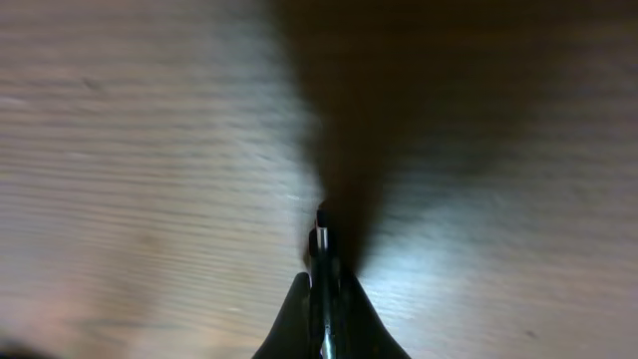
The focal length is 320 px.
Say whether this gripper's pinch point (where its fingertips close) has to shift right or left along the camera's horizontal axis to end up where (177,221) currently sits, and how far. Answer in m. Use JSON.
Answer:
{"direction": "left", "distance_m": 0.040}

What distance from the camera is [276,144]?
0.067m

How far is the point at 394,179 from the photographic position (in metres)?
0.067

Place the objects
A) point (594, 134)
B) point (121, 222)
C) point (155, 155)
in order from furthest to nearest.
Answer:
point (121, 222)
point (155, 155)
point (594, 134)

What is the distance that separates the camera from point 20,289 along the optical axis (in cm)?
17.5

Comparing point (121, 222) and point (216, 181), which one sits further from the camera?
point (121, 222)

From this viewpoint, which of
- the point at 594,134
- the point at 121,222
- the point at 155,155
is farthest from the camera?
the point at 121,222

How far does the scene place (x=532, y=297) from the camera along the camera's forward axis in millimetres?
84

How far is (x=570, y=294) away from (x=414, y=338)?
53 mm

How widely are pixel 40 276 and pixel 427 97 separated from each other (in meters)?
0.192

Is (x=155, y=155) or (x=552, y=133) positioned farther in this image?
(x=155, y=155)

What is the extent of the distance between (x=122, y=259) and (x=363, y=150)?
0.107 meters

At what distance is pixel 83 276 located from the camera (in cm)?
14.2

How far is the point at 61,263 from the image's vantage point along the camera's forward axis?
0.449 feet

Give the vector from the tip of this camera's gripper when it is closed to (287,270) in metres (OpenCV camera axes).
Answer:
(-0.009, -0.006, 0.006)

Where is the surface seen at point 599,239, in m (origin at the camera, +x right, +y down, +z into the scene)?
(0.058, 0.013, 0.066)

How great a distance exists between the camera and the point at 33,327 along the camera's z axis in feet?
0.759

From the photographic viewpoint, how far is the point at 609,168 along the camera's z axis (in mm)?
55

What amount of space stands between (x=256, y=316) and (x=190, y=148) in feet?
0.282

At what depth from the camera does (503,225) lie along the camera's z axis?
6.9cm

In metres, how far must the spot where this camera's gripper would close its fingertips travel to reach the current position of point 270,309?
0.037

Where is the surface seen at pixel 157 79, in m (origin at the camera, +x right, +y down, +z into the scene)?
(-0.031, -0.019, 0.062)

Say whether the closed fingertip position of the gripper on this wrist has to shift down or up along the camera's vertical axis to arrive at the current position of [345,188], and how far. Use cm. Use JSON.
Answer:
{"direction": "up", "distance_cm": 3.2}

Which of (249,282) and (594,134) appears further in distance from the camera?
(249,282)

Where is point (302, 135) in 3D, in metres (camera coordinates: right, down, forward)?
(-0.003, -0.008, 0.064)

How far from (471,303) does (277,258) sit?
2.25 inches
